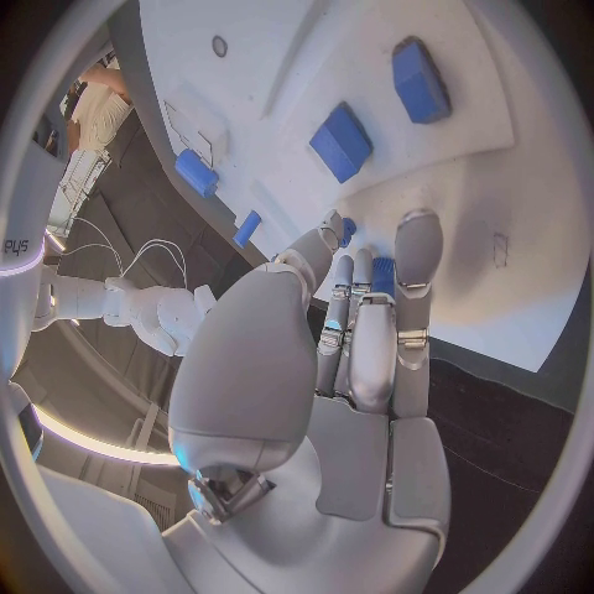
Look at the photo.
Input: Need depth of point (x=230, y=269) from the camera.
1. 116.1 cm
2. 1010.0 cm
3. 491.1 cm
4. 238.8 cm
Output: 1. 116.1 cm
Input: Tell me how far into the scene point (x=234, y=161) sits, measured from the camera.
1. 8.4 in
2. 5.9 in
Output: 2. 5.9 in
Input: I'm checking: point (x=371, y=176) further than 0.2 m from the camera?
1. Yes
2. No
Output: 2. No
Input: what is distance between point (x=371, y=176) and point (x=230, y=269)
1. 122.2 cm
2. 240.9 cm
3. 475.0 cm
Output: 1. 122.2 cm
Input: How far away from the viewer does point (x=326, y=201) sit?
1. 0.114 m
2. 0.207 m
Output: 1. 0.114 m
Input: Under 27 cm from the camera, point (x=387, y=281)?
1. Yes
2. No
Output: 1. Yes
